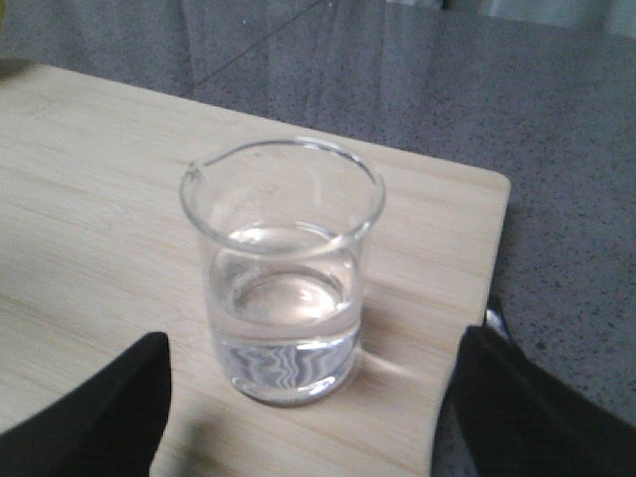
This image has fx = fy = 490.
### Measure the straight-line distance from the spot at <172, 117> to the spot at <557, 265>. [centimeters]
About 20.4 centimeters

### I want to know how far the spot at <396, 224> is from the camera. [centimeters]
About 20.3 centimeters

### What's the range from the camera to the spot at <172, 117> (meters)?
About 0.268 meters

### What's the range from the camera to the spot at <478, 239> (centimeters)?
About 19.7 centimeters

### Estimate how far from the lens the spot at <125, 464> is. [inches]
About 3.5 inches

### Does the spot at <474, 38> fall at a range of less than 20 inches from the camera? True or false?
True

